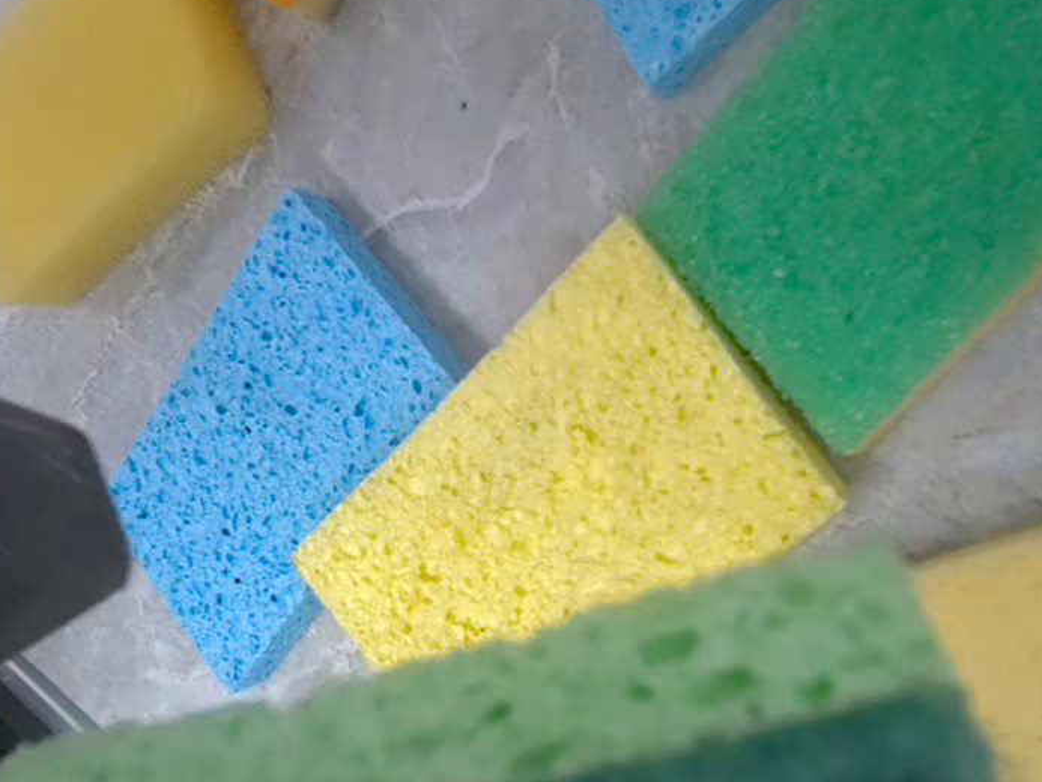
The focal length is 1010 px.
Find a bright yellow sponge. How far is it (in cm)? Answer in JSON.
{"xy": [102, 103], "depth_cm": 29.1}
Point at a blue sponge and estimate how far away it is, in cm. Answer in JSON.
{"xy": [313, 378], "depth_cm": 27.9}
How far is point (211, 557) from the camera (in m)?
0.304
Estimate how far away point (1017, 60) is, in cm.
18.7
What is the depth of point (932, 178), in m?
0.196
